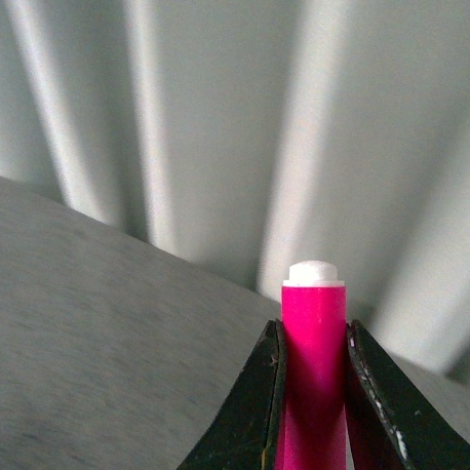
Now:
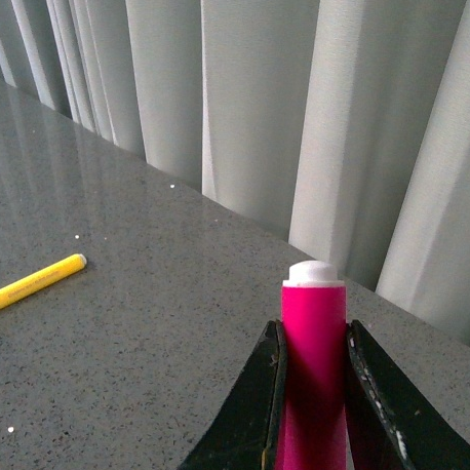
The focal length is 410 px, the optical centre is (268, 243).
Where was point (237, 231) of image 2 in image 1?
[15, 198]
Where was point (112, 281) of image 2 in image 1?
out of view
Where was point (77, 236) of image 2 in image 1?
out of view
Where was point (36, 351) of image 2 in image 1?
out of view
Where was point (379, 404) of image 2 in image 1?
on the gripper
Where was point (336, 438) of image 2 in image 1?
on the gripper
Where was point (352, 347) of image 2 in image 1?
on the gripper
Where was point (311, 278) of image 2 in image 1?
moved
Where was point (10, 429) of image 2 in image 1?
out of view
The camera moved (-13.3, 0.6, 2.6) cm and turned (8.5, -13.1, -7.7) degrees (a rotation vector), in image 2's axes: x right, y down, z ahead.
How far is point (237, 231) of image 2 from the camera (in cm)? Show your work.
Match in image 1: (15, 198)
Lens distortion: small
With the camera's turn undone = (15, 198) rotated by (-8.5, 13.1, 7.7) degrees = (135, 237)
Shift in x = 135 − 237 = -102 px
Pixels from centre = 135 − 268 = -133 px
Depth = (focal length × move right − pixels from centre × move ahead) ÷ shift = (410 × (-13.3) − (-133) × 2.6) ÷ (-102) = (-5453 − (-345.8)) ÷ (-102) = -5107.2 ÷ (-102) = 50.1 cm
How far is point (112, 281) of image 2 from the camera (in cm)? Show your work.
Match in image 1: out of view, so can't triangulate
Depth by eye ≈ 40.0 cm
